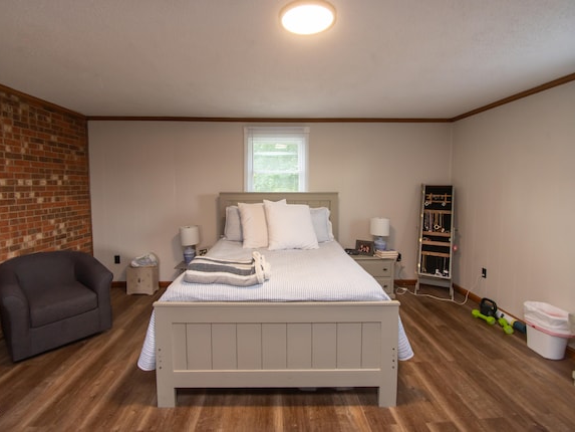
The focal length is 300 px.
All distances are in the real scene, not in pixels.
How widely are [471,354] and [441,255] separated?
151cm

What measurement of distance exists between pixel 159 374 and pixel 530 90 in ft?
12.1

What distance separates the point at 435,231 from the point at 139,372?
11.4 ft

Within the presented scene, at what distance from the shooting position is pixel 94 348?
2503 mm

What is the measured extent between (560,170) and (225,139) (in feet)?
11.1

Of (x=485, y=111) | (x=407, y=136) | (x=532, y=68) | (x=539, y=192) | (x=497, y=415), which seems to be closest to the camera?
(x=497, y=415)

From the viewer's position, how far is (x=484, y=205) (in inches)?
133

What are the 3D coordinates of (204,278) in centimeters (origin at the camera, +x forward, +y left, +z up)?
(190, 52, -39)

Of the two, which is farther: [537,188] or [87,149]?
[87,149]

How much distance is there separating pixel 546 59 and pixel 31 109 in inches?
172

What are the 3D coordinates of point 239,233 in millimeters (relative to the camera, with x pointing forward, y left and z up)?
(3388, 540, -196)

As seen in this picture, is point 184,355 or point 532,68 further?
point 532,68

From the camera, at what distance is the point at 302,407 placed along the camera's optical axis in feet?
6.05

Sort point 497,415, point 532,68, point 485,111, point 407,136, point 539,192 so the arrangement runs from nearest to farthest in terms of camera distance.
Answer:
1. point 497,415
2. point 532,68
3. point 539,192
4. point 485,111
5. point 407,136

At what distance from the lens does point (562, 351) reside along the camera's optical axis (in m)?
2.33

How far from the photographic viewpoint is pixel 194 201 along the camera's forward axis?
12.9 ft

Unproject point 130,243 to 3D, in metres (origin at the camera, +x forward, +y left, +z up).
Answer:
(3.93, 2.04, -0.36)

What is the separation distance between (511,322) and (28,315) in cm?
411

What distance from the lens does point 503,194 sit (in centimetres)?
310

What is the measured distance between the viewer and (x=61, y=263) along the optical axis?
9.42 feet

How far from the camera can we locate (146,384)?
2.06 metres

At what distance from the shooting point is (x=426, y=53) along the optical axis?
6.54 feet
